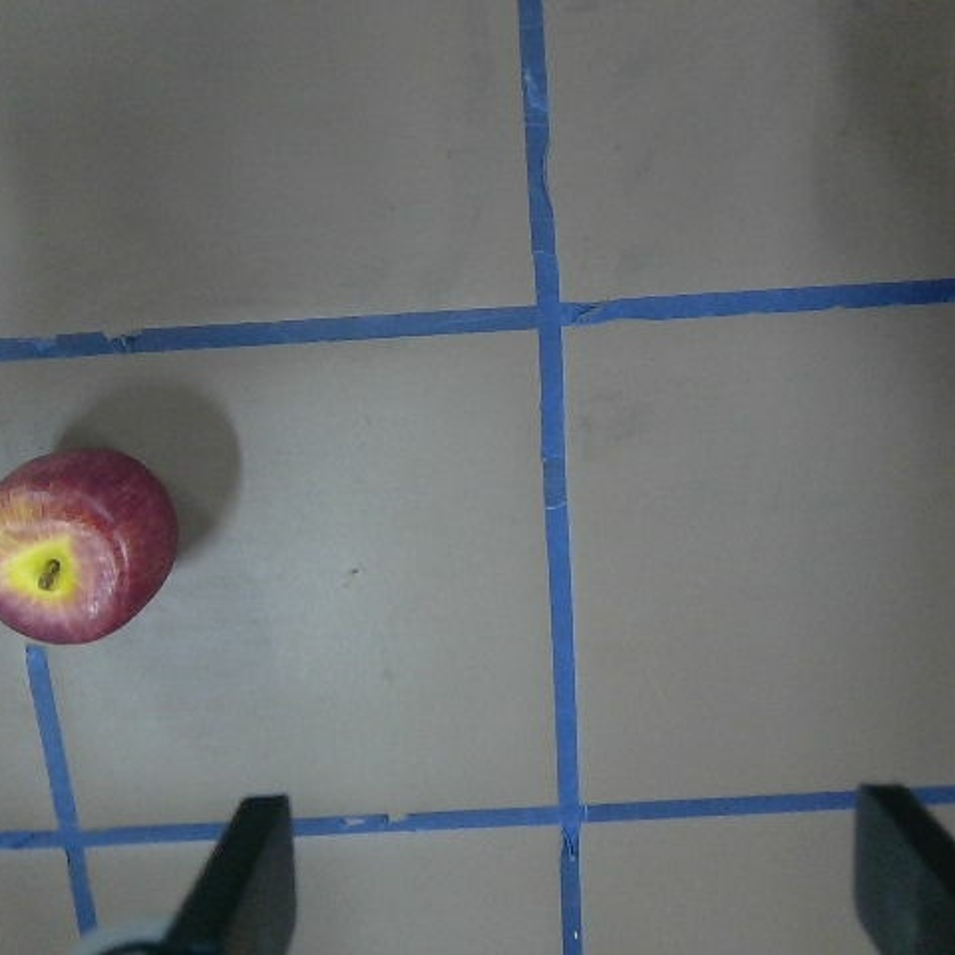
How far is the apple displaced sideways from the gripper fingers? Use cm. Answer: Should be 17.5 cm to the left.
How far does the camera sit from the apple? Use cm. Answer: Around 35.2 cm.
